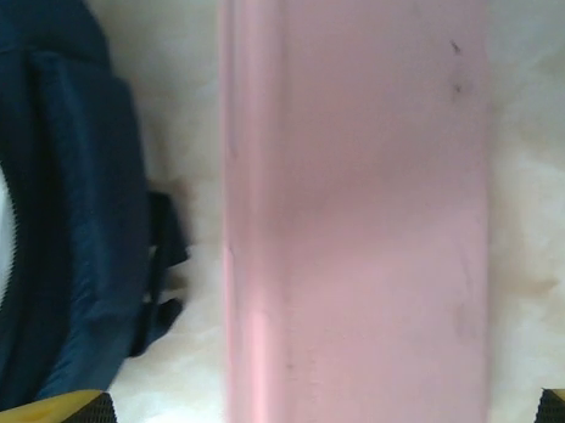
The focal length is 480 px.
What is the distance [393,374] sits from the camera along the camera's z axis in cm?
17.4

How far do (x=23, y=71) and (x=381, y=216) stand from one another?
4.86 inches

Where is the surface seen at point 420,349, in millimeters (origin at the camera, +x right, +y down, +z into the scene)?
(52, 52, 175)

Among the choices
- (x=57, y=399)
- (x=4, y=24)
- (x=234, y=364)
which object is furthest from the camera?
(x=234, y=364)

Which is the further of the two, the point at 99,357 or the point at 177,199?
the point at 177,199

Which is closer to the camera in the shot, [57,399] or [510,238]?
[57,399]

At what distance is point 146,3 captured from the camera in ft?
0.73

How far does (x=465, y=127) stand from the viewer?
17.8 centimetres

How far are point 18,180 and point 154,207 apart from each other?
0.07 meters

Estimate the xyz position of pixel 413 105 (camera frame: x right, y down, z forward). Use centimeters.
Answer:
(4.7, -3.8, 17.1)

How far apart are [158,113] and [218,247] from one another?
0.07 meters

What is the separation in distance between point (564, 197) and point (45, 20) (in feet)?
0.64

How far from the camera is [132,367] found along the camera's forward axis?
22.6 centimetres

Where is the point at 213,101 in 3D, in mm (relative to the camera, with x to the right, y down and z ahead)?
(-29, -48, 213)

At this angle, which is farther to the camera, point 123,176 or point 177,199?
point 177,199

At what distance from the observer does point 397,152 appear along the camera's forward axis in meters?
0.17

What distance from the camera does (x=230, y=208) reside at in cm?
20.8

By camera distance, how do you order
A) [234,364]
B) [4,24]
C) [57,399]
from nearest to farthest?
[57,399], [4,24], [234,364]

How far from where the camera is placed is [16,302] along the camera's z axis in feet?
0.51

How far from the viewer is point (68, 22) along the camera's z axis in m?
0.18

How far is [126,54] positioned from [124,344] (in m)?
0.13

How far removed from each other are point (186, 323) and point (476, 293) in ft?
0.41

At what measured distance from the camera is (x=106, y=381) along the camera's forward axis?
0.598 feet
